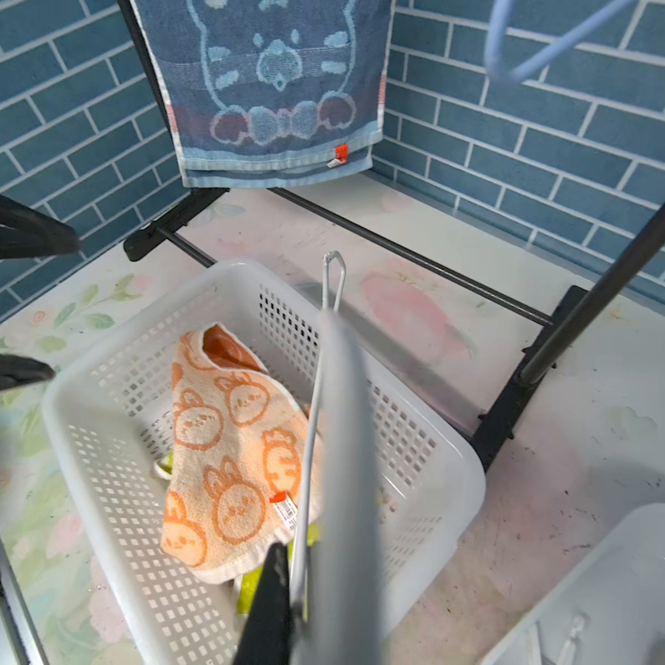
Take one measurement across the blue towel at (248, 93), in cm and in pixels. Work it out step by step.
Physical size ≈ 23.8 cm
Edges: (162, 93), (384, 93)
Size in pixels = 384 - 162 = 222 px
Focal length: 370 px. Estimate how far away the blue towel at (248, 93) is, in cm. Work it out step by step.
Distance from the camera = focal length · physical size / size in pixels = 370 · 23.8 / 222 = 39.7 cm
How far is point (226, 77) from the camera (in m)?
0.378
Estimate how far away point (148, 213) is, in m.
0.727
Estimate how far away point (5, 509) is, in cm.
42.7
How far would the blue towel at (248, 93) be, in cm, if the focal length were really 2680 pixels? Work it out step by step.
Distance from the camera = focal length · physical size / size in pixels = 2680 · 23.8 / 222 = 287.3 cm
